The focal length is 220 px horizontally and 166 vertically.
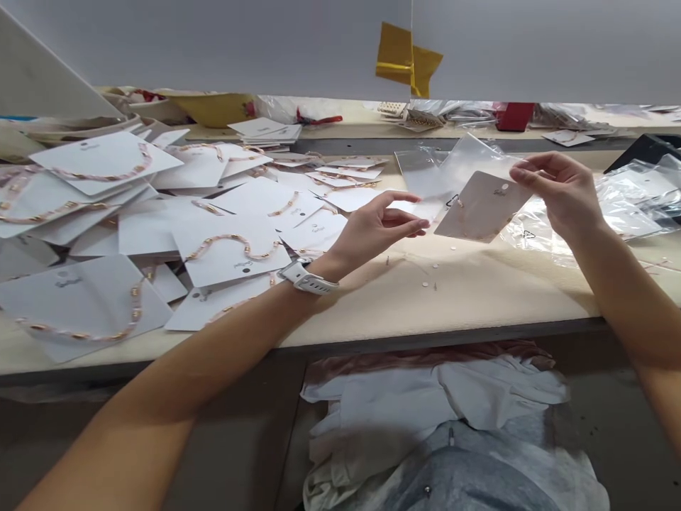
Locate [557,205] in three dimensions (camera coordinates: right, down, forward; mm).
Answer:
(197, -63, 154)

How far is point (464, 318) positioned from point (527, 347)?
231mm

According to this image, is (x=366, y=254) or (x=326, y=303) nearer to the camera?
(x=366, y=254)

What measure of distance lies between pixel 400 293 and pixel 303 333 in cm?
11.1

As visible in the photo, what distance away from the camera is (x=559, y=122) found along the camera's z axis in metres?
0.45

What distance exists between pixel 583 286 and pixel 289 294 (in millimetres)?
324

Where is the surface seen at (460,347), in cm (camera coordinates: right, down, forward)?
(20.0, 21.5, 34.7)

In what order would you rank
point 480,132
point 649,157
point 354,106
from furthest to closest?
1. point 354,106
2. point 480,132
3. point 649,157

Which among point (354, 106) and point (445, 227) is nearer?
point (445, 227)

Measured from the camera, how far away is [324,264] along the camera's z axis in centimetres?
22.8

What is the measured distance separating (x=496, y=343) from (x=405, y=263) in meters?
0.26

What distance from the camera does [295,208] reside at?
1.185ft

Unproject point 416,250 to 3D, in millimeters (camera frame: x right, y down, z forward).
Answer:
(100, -9, 293)

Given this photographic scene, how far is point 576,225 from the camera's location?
0.488ft

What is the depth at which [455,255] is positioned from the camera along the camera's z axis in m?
0.27

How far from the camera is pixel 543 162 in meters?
0.16

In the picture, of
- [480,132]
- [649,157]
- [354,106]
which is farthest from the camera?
[354,106]

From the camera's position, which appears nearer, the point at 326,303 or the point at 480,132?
the point at 326,303

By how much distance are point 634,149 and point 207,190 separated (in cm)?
69.3

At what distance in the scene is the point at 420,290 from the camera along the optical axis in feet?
0.82

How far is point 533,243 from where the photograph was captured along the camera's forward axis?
244 millimetres

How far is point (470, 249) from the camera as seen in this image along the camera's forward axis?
271 mm

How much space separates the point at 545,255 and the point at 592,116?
0.81 m
